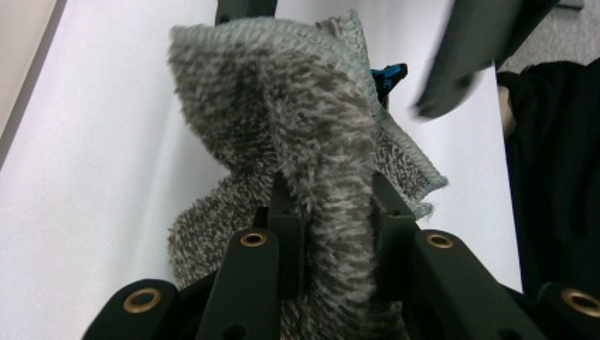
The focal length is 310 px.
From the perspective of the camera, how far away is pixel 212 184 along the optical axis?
182mm

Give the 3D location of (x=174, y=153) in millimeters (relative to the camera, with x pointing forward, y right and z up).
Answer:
(185, -76, 10)

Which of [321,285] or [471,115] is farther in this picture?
[471,115]

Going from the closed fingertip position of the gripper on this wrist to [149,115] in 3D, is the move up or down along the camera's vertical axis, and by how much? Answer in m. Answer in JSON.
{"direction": "up", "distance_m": 0.042}

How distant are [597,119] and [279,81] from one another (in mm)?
328

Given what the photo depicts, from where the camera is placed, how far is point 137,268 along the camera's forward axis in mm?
167

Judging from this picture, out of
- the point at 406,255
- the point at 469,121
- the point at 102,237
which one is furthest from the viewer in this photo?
the point at 469,121

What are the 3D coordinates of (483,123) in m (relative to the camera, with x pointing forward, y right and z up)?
(0.202, 0.121, 0.031)

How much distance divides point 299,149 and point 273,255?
3.2 centimetres

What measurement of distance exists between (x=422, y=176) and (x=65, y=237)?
187 millimetres

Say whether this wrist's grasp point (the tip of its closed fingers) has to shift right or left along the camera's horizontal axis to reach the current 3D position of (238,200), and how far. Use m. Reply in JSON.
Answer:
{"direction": "left", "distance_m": 0.035}

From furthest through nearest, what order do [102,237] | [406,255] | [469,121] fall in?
[469,121] → [102,237] → [406,255]

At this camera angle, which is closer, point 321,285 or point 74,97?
point 321,285

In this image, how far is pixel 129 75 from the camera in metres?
0.196

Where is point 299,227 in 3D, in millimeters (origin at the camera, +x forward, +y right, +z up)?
(77, 0, -14)

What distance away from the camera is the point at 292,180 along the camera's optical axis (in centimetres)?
8.9

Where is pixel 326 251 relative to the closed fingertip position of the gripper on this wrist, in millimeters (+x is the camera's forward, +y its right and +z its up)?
(-33, -3, -14)

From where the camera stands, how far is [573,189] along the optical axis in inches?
9.68

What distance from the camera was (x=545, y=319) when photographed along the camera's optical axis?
56mm

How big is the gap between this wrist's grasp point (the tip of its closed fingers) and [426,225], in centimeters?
9.9

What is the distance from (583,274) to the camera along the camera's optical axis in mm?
221

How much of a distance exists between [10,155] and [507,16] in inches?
9.57

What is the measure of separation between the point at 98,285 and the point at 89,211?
1.62 inches

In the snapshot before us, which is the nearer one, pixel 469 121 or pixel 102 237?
pixel 102 237

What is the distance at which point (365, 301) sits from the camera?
7.9cm

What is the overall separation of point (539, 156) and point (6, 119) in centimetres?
39.4

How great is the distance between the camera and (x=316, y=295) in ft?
0.277
